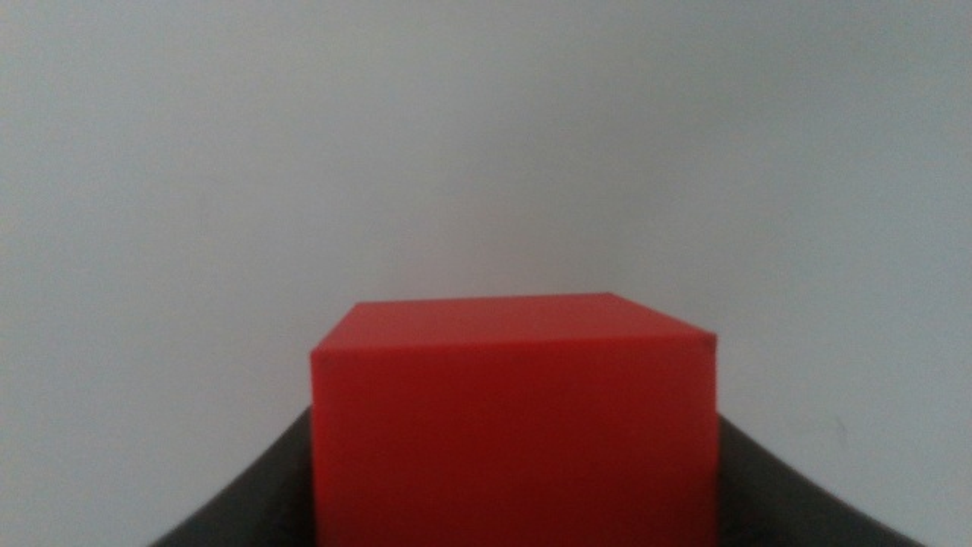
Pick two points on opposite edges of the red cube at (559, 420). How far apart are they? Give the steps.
Physical size ≈ 5.6 cm
Edge pixels: (312, 420), (717, 420)
Size in pixels = 717 − 312 = 405 px
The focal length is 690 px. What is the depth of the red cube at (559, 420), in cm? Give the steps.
Distance from the camera = focal length × physical size / size in pixels = 690 × 5.6 / 405 = 9.5 cm
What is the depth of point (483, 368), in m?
0.093
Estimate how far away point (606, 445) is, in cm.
9.5
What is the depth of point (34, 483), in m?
0.170
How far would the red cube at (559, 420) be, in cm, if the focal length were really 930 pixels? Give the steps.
Distance from the camera = focal length × physical size / size in pixels = 930 × 5.6 / 405 = 12.9 cm
